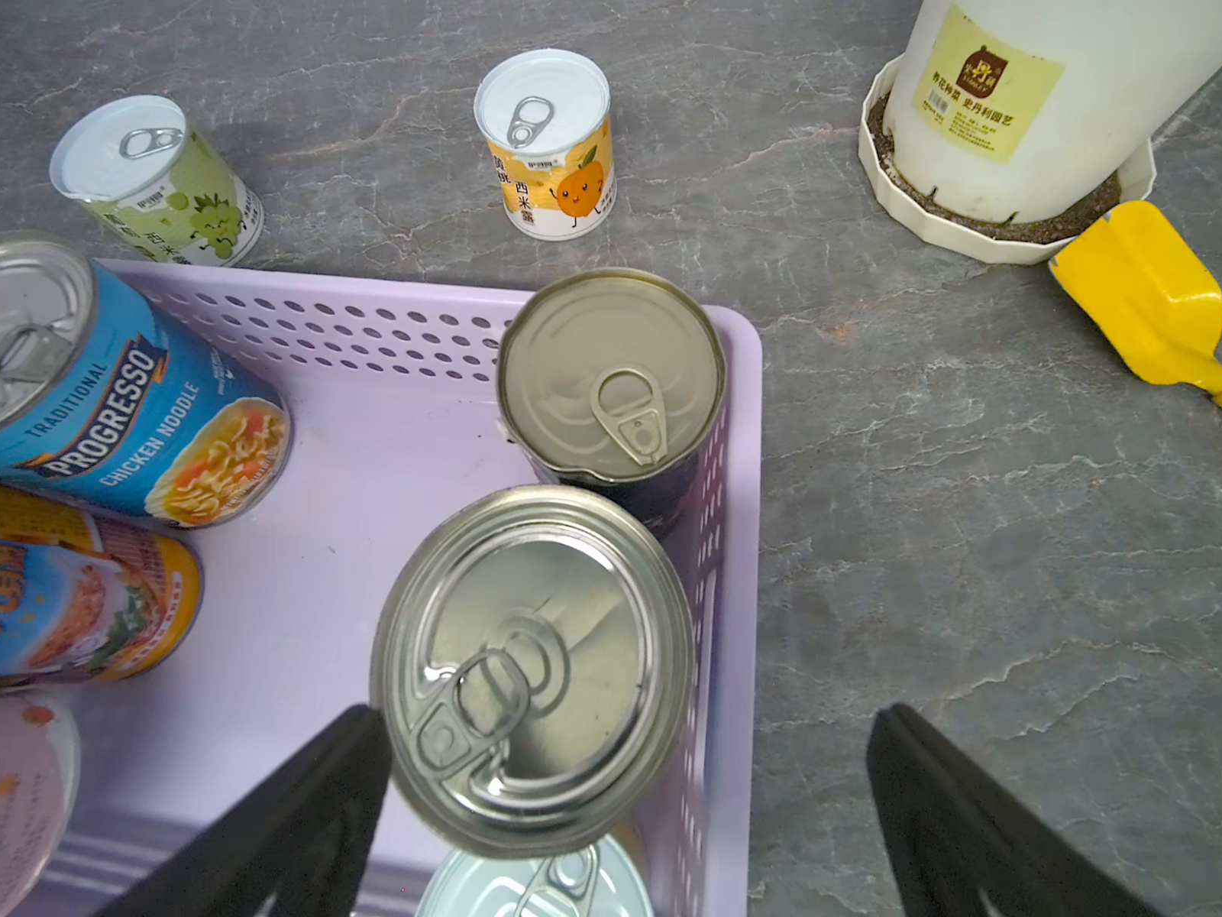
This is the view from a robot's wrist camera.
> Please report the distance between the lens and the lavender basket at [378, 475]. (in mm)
274 mm
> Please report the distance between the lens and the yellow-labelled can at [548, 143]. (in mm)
270 mm
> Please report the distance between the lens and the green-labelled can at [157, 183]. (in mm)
280 mm
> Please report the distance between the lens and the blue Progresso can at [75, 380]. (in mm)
182 mm
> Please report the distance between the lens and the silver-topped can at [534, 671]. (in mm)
137 mm
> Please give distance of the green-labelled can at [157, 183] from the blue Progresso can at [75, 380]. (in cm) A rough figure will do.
16 cm
